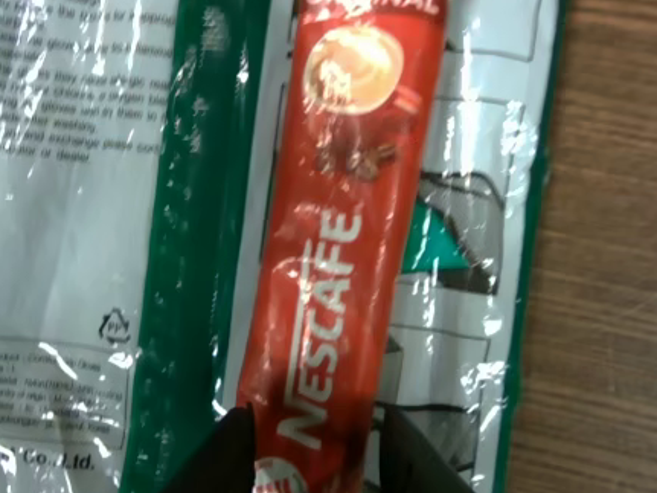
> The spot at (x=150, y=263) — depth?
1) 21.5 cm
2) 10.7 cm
2)
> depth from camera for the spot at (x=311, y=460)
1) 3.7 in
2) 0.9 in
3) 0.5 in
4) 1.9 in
1)
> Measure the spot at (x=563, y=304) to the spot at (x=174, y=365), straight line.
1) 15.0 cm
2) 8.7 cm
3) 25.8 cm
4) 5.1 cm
2)
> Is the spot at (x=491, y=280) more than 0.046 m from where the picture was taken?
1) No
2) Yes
2)
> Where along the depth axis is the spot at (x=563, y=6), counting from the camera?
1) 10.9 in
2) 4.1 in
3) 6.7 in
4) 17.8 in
2)
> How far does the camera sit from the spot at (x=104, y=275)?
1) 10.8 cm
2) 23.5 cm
1)
